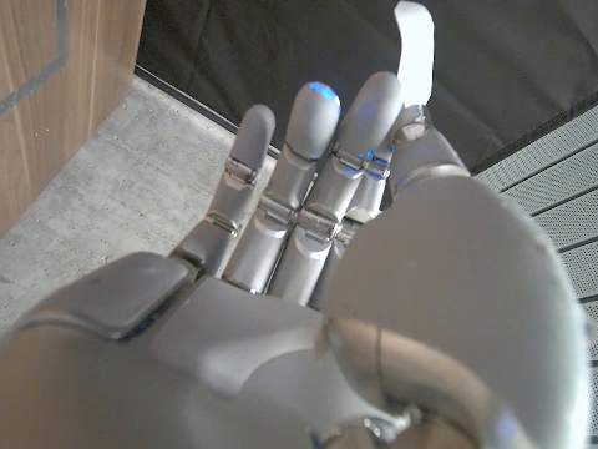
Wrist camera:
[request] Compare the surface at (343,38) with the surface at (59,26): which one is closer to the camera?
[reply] The surface at (59,26)
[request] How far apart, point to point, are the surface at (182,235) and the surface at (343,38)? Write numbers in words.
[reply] Five hundred seventeen millimetres
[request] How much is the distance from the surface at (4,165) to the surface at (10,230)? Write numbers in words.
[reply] One hundred forty-eight millimetres
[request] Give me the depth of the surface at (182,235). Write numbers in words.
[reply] Six hundred sixteen millimetres
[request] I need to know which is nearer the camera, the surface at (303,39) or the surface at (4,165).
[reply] The surface at (4,165)
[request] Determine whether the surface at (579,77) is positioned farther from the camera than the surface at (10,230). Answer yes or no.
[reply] Yes
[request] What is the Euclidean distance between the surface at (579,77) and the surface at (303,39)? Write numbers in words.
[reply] Five hundred seventy millimetres
